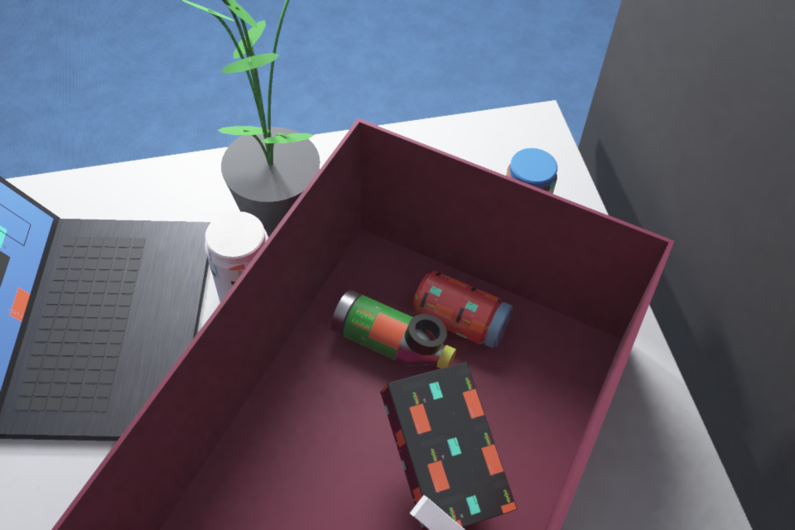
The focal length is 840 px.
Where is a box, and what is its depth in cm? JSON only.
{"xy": [447, 445], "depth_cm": 90.4}
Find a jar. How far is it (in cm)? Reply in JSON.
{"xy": [463, 308], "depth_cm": 106.4}
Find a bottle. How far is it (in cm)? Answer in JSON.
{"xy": [383, 330], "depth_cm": 104.9}
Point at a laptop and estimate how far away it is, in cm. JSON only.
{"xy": [90, 316], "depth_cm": 110.3}
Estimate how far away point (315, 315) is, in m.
1.124
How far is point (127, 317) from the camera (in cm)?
110.5
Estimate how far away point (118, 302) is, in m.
1.117
